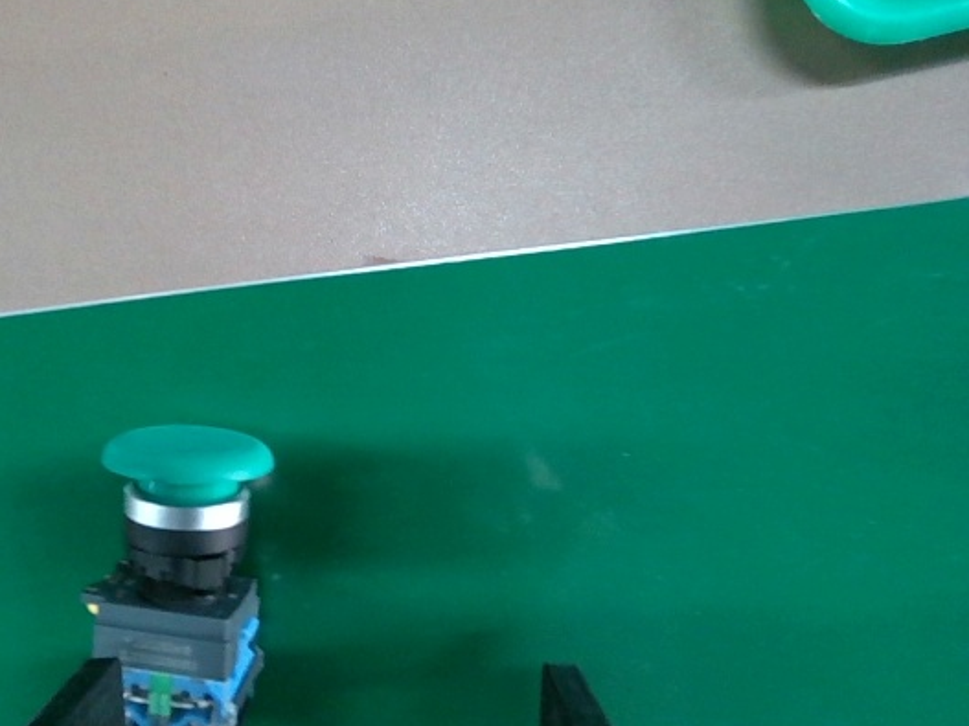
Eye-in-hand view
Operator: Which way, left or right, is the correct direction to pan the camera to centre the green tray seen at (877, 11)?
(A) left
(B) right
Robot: B
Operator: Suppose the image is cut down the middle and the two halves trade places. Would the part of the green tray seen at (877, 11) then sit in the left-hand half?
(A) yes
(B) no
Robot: A
